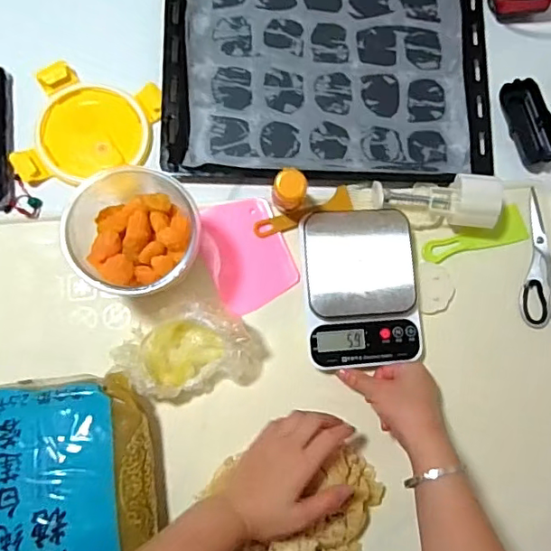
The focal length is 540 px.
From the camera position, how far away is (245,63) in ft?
2.22

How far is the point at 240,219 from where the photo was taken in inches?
24.87

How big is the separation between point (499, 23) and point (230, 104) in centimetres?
37.4

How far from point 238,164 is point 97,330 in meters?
0.24

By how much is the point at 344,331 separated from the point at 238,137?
0.861ft

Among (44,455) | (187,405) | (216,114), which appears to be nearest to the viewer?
(44,455)

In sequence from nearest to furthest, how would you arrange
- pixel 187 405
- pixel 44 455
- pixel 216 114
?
pixel 44 455
pixel 187 405
pixel 216 114

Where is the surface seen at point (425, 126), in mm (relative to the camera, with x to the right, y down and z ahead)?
(193, -187, 662)

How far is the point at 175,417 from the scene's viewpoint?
59.6 cm

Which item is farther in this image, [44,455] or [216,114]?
[216,114]

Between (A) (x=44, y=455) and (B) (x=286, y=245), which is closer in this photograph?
(A) (x=44, y=455)

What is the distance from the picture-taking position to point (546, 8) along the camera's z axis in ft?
2.18

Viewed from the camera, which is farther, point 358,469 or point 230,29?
point 230,29

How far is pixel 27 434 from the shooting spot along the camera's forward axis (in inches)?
21.44

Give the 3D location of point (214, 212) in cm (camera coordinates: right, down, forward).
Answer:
(-6.5, -7.0, 63.0)

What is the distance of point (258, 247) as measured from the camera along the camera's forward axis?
0.63 meters

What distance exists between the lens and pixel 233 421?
597 millimetres

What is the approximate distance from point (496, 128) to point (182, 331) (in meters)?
0.46

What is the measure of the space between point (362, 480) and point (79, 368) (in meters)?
0.33

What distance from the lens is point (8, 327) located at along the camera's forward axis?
61.3 centimetres

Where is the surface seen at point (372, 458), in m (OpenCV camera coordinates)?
(0.113, 0.209, 0.593)

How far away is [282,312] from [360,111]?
0.27 metres

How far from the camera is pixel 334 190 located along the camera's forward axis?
2.109 ft
